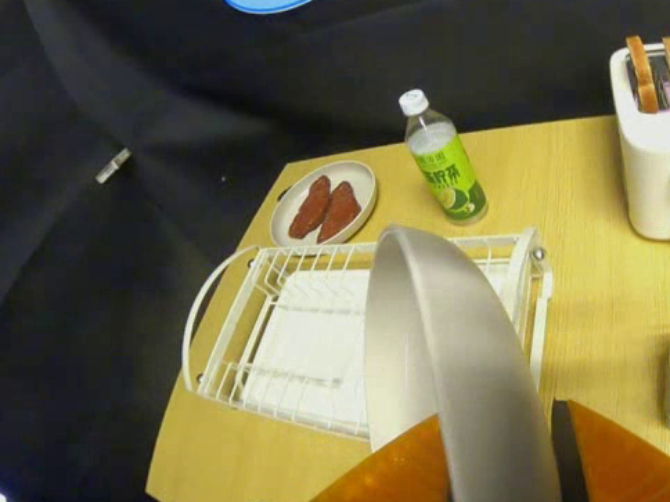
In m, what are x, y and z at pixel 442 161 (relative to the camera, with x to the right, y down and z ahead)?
(0.117, -0.116, 0.492)

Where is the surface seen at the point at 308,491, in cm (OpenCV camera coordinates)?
(-6.0, 30.3, 45.0)

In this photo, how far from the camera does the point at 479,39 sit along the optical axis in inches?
23.73

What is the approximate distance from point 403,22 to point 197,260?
0.833 metres

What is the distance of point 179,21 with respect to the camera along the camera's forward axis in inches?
29.29

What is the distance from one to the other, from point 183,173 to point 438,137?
2.583ft

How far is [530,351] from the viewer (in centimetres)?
40.7

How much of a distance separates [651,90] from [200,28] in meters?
0.776

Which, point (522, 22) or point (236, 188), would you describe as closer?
point (522, 22)

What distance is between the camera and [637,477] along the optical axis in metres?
0.073

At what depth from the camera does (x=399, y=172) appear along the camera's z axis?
721 mm

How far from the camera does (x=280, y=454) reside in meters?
0.504

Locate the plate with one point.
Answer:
(454, 364)

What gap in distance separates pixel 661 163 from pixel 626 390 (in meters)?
0.245

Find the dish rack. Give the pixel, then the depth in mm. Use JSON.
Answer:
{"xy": [274, 336], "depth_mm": 616}

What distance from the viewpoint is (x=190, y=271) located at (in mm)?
1159

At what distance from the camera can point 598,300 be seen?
15.75 inches

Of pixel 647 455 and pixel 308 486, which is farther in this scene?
pixel 308 486

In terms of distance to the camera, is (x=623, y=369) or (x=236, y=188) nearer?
(x=623, y=369)
